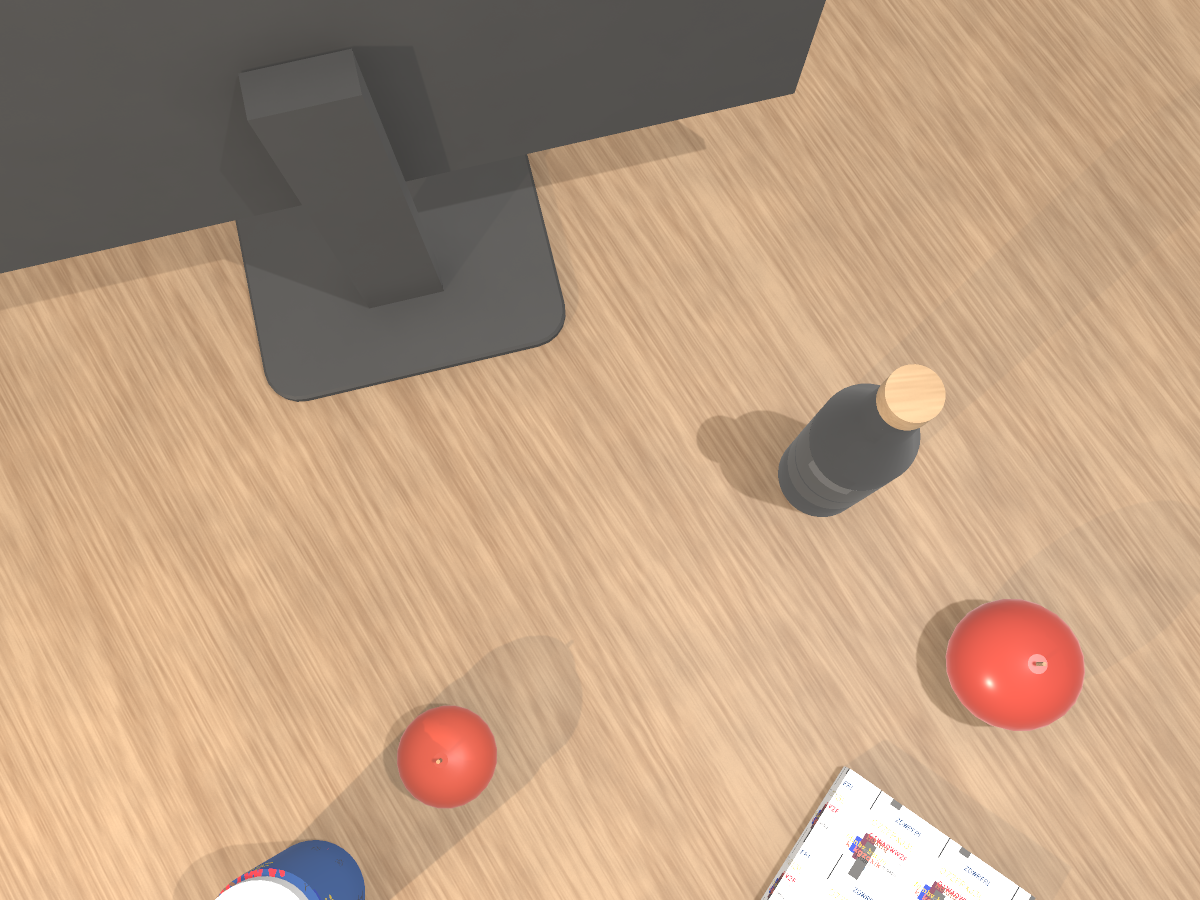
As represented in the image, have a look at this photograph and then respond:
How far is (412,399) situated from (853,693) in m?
0.369

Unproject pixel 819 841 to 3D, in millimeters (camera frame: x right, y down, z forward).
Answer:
(141, 252, 685)

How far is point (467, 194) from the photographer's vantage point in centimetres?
78.3

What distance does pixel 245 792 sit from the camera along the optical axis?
71.0cm

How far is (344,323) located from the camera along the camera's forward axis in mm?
764

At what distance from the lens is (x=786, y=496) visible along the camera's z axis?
74.5 centimetres

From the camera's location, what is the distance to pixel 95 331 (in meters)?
0.773

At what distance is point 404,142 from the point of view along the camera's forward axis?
23.90 inches

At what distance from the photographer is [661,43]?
572 millimetres

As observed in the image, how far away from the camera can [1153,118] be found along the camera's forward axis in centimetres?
80.6

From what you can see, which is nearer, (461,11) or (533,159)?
(461,11)

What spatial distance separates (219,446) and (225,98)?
0.984 feet

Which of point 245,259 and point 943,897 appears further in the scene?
point 245,259

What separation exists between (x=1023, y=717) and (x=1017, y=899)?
12.3 cm

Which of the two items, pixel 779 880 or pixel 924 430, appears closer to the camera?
pixel 779 880

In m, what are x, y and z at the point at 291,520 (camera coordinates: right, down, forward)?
(-0.216, 0.049, 0.746)

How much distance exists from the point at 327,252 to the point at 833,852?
0.540 m

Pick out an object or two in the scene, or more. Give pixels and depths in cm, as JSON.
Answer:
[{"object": "monitor", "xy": [348, 142], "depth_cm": 54.2}]
